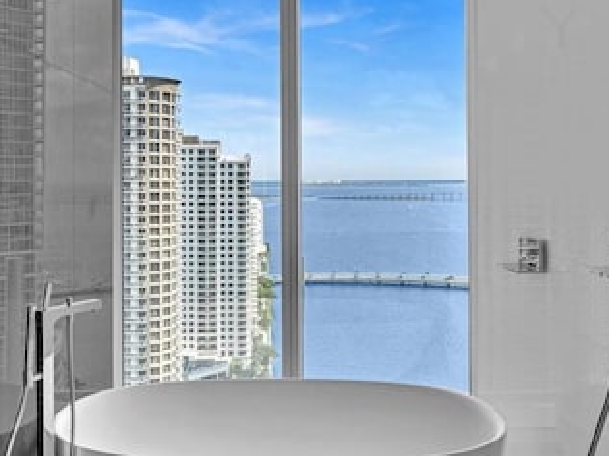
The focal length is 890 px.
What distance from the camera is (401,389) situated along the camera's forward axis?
362cm

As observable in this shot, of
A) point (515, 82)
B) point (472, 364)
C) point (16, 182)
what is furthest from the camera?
point (472, 364)

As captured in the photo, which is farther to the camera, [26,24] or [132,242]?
[132,242]

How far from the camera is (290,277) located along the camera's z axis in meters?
4.28

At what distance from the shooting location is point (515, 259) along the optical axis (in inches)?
131

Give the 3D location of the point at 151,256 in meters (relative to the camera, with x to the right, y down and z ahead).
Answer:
(-0.75, 0.14, 4.35)

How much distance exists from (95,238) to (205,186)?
0.75 meters

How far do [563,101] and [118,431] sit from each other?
2.09 m

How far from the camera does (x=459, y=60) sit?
4211 mm

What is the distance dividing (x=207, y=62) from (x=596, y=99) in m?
2.29

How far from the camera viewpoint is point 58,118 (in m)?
3.18

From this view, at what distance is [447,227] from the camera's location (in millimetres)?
4279

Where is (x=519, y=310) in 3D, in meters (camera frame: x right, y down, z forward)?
(0.79, 0.30, 3.31)

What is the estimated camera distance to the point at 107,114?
396cm

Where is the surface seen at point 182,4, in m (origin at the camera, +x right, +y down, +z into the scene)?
(-0.59, -1.08, 4.28)

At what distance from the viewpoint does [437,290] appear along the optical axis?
430 centimetres

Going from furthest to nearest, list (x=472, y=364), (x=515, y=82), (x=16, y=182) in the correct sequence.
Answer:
(x=472, y=364) → (x=515, y=82) → (x=16, y=182)

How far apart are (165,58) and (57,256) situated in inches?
58.0

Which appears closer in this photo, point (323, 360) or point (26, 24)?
point (26, 24)

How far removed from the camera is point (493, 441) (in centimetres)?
281

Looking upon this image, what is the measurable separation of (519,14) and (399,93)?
1.09 metres

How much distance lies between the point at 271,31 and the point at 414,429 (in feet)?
6.47
